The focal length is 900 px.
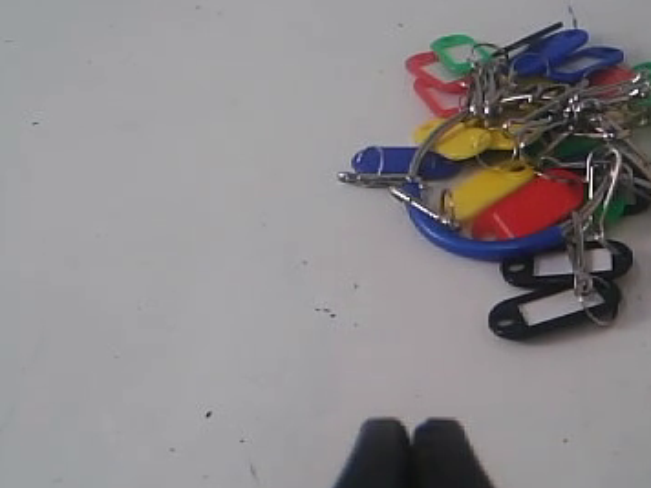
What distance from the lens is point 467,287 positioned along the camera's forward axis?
12.83 inches

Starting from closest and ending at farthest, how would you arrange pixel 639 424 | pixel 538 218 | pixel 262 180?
pixel 639 424 < pixel 538 218 < pixel 262 180

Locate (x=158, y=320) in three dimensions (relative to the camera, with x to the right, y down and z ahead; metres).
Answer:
(-0.061, 0.028, 0.339)

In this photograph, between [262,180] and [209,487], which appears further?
[262,180]

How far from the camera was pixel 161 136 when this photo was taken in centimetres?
43.3

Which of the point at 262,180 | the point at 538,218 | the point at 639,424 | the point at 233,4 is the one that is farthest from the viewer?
the point at 233,4

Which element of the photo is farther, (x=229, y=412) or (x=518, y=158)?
(x=518, y=158)

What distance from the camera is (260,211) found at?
379mm

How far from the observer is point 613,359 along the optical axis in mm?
291

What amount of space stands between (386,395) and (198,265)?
0.337ft

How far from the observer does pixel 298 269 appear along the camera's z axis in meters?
0.348

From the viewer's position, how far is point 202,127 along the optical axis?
43.3 cm

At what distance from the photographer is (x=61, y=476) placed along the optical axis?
29.4cm

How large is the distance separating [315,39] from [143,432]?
0.826 feet

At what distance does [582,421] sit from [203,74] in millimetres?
279

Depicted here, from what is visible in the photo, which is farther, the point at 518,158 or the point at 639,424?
the point at 518,158

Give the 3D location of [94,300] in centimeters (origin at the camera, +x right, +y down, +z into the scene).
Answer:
(-8.8, 2.2, 35.2)

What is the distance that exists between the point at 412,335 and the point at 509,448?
0.189ft

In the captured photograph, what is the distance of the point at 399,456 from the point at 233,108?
353 mm

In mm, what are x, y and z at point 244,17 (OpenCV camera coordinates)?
(-45, -127, 509)

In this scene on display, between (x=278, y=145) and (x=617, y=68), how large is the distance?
157 mm

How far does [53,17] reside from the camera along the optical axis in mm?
541

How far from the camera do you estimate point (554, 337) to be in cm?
30.3
